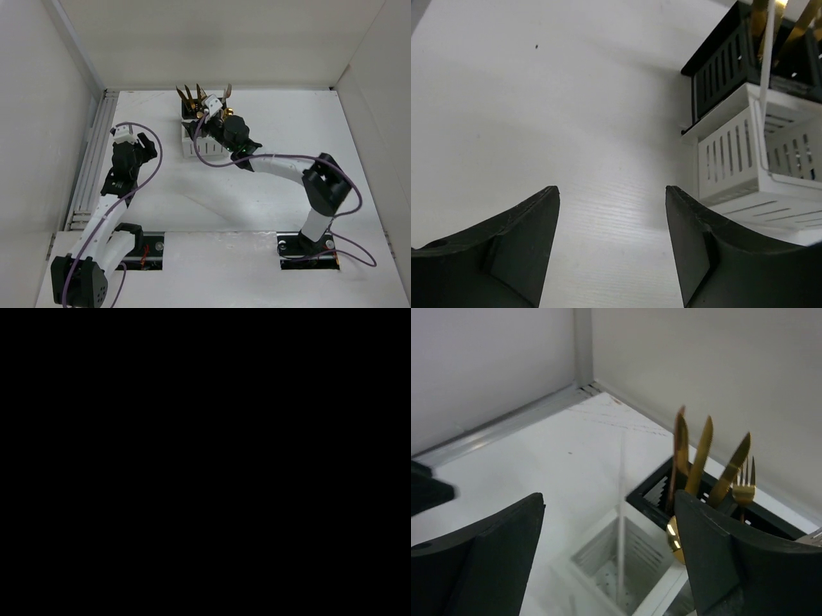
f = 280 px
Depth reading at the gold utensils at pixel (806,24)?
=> Roughly 0.300 metres
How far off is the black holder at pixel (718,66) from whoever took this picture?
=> Roughly 0.331 metres
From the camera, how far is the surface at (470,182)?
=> Roughly 0.281 metres
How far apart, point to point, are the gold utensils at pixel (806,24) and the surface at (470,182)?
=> Roughly 0.397 metres
